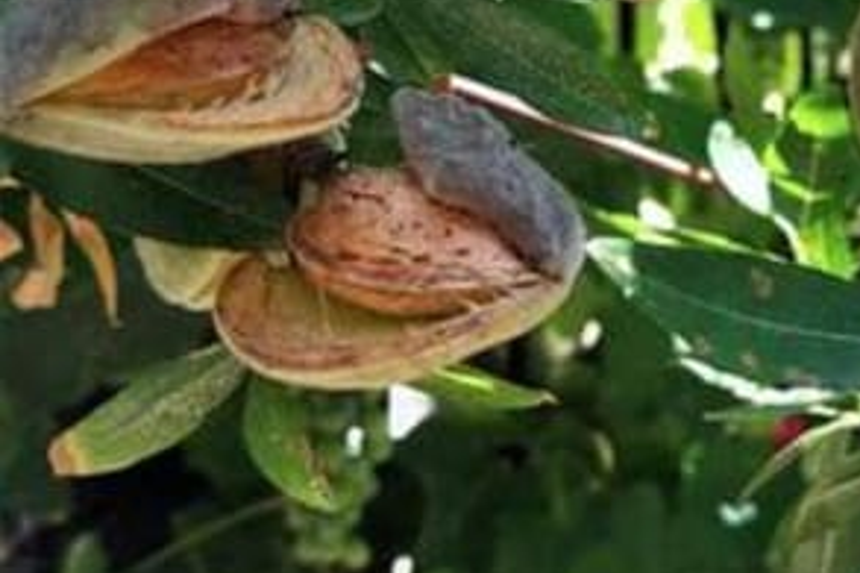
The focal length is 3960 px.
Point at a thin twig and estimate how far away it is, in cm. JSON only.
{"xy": [585, 133], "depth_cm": 58.8}
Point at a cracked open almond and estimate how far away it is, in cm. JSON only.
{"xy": [406, 262], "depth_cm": 48.1}
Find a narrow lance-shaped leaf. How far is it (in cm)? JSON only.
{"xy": [788, 318], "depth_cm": 53.8}
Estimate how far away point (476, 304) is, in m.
0.483
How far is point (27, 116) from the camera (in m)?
0.470
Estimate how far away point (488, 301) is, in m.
0.483
